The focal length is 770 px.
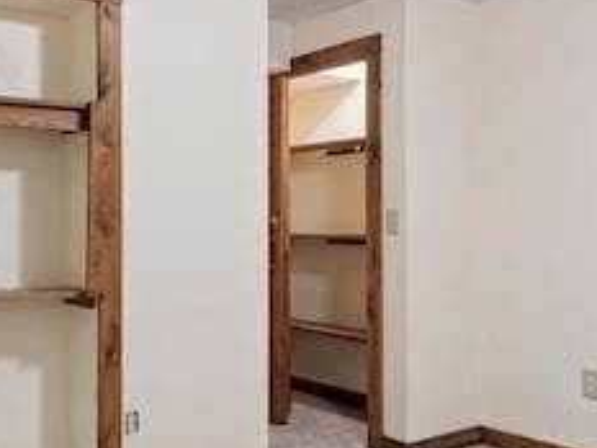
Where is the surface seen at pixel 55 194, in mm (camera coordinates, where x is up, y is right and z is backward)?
(112, -941, -2855)

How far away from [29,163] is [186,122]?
0.62 meters

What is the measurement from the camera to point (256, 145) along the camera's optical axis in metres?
3.19

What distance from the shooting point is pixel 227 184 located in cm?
309

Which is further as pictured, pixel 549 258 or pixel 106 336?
pixel 549 258

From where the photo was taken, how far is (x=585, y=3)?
12.6 feet

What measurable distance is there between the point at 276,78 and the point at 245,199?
150cm

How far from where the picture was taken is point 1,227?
270 centimetres

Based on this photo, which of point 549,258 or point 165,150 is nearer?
point 165,150

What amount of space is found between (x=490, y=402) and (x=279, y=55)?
223 cm

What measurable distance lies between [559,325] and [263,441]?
1601 mm

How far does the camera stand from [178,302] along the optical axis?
9.64ft

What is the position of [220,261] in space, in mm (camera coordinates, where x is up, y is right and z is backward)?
(-153, -328, -3069)

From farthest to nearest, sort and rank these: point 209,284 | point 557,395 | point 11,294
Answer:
point 557,395
point 209,284
point 11,294

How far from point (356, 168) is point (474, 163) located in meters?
1.09

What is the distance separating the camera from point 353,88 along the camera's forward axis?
517 cm

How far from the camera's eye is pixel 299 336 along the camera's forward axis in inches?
216

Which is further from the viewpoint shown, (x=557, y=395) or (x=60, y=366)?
(x=557, y=395)

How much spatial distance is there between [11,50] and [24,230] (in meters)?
0.66

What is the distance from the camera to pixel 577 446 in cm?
380

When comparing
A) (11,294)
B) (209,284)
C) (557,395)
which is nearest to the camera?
(11,294)

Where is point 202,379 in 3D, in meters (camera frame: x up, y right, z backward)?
(-0.62, -0.39, -3.01)

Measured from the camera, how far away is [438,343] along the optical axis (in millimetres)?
4007
